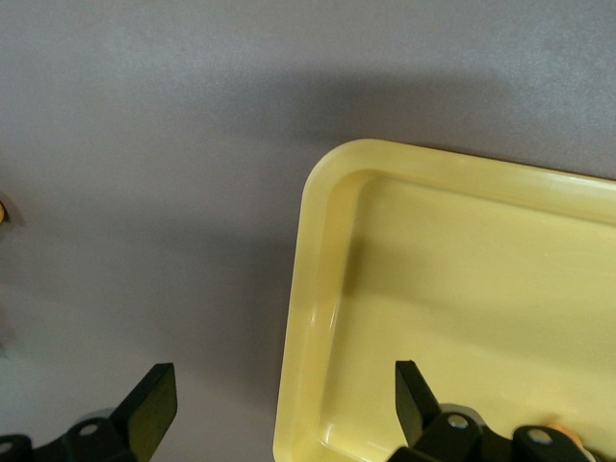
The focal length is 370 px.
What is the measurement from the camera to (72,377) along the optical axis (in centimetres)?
39.2

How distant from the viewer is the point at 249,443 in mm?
317

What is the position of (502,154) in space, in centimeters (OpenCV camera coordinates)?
(9.3, -3.8, 17.9)

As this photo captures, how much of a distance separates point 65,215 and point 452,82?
12.32 inches

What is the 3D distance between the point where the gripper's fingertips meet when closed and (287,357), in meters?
0.076

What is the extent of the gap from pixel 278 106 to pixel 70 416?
1.413ft

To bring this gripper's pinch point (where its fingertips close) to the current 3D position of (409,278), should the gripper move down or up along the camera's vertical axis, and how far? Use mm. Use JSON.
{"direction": "up", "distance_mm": 33}

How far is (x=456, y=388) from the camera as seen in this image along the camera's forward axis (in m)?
0.230

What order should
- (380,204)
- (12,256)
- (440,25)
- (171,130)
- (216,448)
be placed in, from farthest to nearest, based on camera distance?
(12,256)
(216,448)
(171,130)
(380,204)
(440,25)

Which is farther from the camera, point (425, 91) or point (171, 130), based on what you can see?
point (171, 130)

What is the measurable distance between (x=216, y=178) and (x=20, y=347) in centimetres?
35.1

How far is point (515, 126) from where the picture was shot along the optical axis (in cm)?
17.3

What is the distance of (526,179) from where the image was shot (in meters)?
0.157

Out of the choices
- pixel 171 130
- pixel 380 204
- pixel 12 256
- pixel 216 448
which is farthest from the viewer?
pixel 12 256

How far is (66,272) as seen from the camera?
13.32 inches

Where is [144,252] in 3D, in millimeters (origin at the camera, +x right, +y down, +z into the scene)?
(-130, 16, 293)

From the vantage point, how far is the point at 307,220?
7.89 inches

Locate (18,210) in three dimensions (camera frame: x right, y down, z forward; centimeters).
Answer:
(-26.5, -2.0, 33.5)

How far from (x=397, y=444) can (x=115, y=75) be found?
0.321 meters

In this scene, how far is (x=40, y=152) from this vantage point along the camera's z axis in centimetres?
30.1

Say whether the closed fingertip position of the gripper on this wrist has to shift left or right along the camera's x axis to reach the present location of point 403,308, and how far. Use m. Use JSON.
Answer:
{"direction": "right", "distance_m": 0.068}

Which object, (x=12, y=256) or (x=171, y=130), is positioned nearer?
(x=171, y=130)

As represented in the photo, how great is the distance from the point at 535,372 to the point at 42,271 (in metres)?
0.410

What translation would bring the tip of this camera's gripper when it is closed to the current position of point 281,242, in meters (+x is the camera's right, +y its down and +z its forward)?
(-0.008, -0.054, 0.078)

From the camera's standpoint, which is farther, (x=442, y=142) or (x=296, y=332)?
(x=296, y=332)

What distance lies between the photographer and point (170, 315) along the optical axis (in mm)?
304

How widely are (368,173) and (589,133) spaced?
9.9 centimetres
